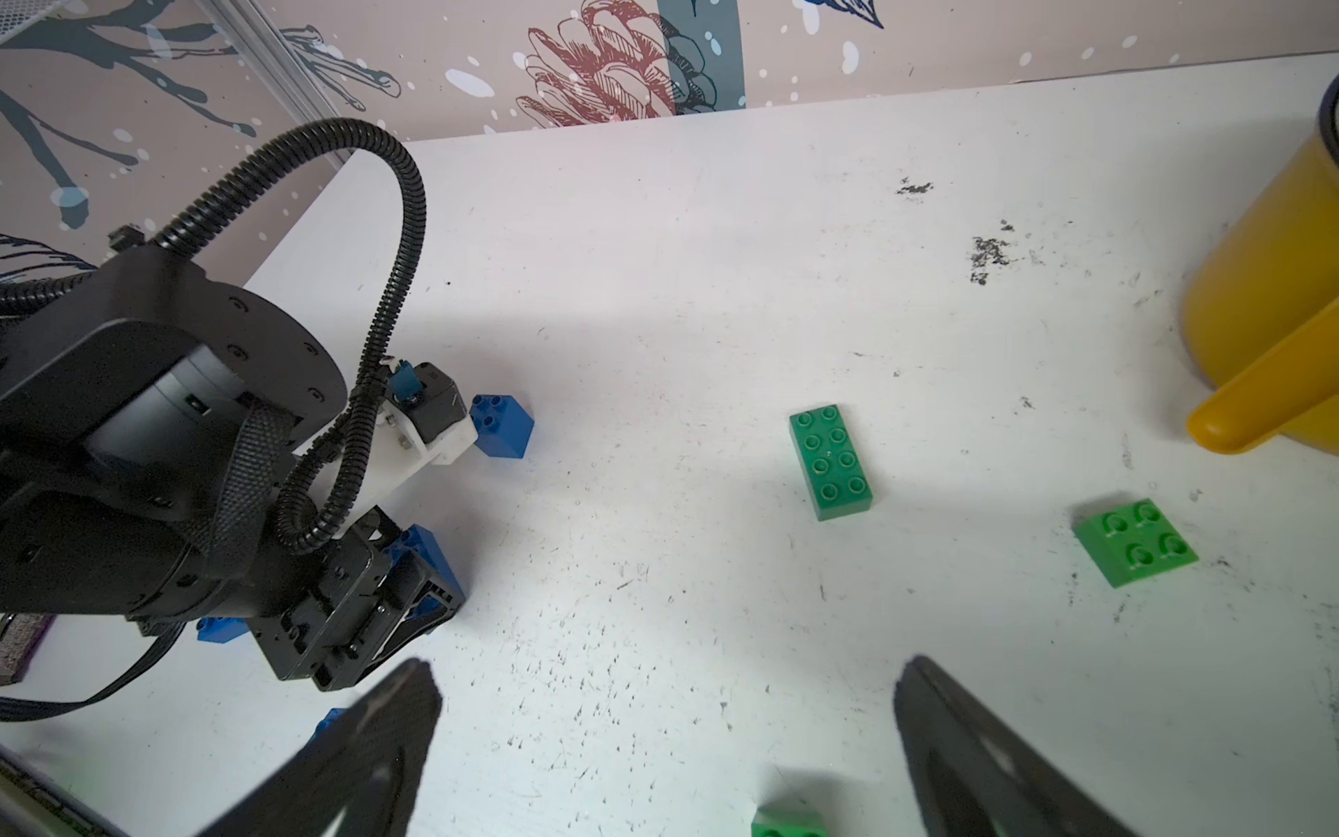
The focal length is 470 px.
How wide does the hand have to open to take the green oblong studded brick seen at 834,478 (cm)? A rough figure will do. Digits only. -> 3
How far does the small blue brick seen at 504,425 lie from the point of view of this shot (cm)? A rough figure will do. Digits only. -> 35
Find the depth of the green oblong studded brick seen at 834,478. Measure in cm. A rough figure will do. Digits only. -> 29
What is the true length of the green oblong studded brick seen at 834,478, not its size in pixels (cm)? A rough figure will do. Digits only. -> 7
